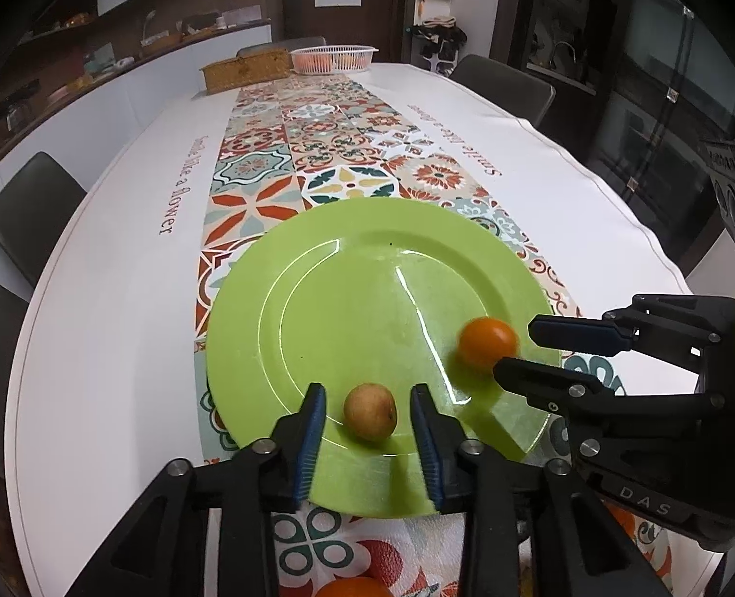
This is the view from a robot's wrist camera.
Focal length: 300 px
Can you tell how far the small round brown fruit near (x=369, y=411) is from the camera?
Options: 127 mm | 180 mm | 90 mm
127 mm
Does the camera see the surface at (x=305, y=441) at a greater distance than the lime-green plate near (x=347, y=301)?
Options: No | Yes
No
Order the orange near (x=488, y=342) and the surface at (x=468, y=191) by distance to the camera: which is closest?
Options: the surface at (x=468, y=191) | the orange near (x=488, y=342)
the orange near (x=488, y=342)
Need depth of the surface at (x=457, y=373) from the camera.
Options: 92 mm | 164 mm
164 mm
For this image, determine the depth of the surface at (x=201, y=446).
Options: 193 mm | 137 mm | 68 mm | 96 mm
137 mm
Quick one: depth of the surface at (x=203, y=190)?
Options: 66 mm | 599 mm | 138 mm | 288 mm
288 mm
